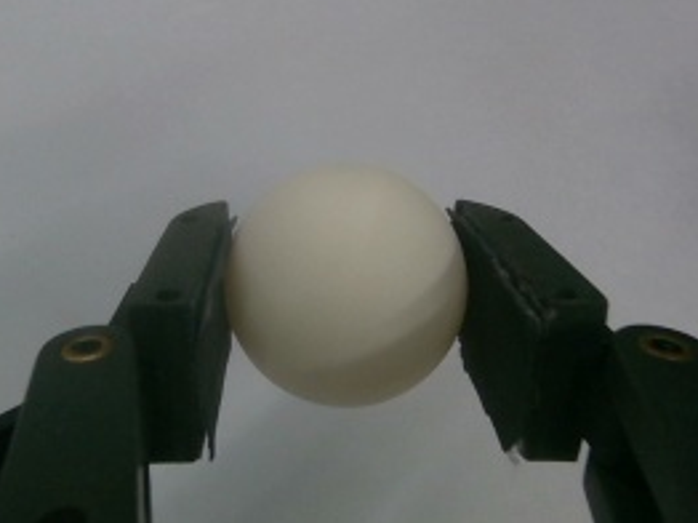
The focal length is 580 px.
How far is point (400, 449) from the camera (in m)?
0.177
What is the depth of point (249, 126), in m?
0.234
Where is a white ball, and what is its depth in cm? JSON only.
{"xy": [345, 273], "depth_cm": 7.0}
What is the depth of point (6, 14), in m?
0.237
